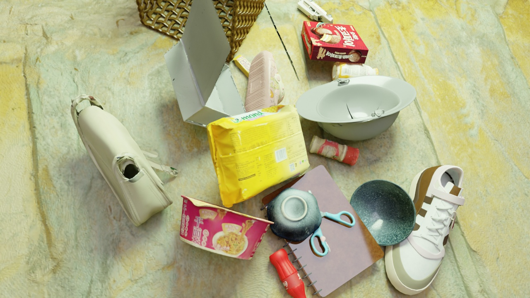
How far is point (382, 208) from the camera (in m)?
0.766
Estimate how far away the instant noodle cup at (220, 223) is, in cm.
69.6
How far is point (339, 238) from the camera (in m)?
0.768
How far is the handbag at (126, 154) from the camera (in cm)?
72.6
